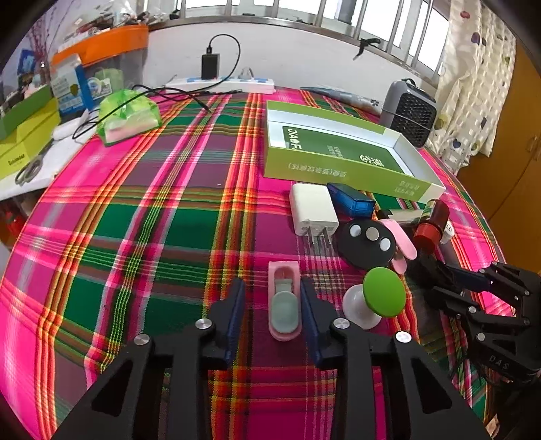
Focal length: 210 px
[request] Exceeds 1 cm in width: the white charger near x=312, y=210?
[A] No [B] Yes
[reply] B
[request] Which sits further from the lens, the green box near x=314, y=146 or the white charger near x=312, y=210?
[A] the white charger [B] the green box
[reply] B
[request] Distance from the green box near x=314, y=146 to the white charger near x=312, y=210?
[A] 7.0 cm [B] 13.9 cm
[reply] B
